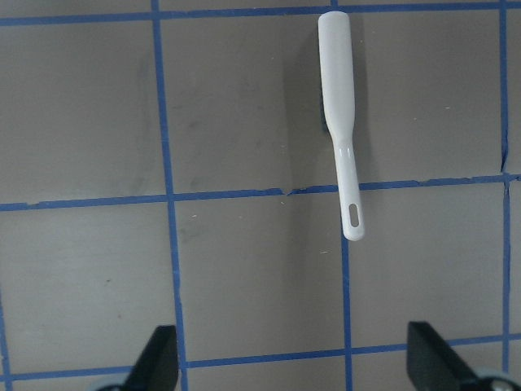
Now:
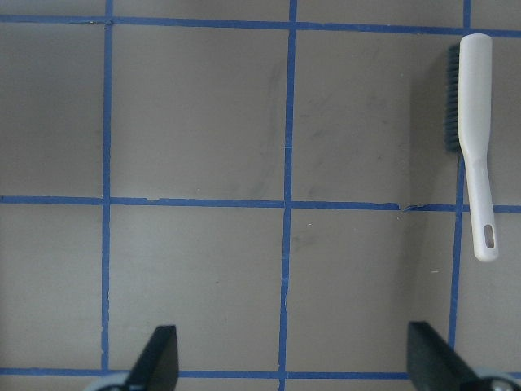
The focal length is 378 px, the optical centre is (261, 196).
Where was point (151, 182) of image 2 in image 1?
[29, 187]
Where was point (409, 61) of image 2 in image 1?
[278, 44]
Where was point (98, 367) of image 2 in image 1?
[2, 373]
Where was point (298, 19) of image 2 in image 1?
[161, 9]
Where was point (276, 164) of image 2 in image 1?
[154, 158]
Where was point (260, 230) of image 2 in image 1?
[146, 226]
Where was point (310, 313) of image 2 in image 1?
[204, 302]
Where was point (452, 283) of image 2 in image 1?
[342, 262]
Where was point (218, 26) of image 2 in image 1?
[80, 22]
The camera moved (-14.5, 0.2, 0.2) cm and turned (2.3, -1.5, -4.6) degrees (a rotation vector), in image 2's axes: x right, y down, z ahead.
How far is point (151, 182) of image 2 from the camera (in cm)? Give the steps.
Same point in image 1: (29, 187)
Lens distortion: small
With the camera's turn undone = (29, 187) rotated by (-2.3, 1.5, 4.6) degrees = (43, 184)
Parallax in x = 43 - 151 = -108 px
Pixels from centre = 43 - 261 = -218 px
Depth = (focal length · move right - pixels from centre · move ahead) / parallax = (378 · (-14.5) - (-218) · 0.2) / (-108) = (-5481 - (-43.6)) / (-108) = -5437.4 / (-108) = 50.3 cm
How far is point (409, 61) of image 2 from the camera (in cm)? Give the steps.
Same point in image 1: (278, 44)
Lens distortion: small
With the camera's turn undone = (278, 44) rotated by (-2.3, 1.5, 4.6) degrees = (299, 63)
Parallax in x = 299 - 409 = -110 px
Pixels from centre = 299 - 261 = 38 px
Depth = (focal length · move right - pixels from centre · move ahead) / parallax = (378 · (-14.5) - 38 · 0.2) / (-110) = (-5481 - 7.6) / (-110) = -5488.6 / (-110) = 49.9 cm
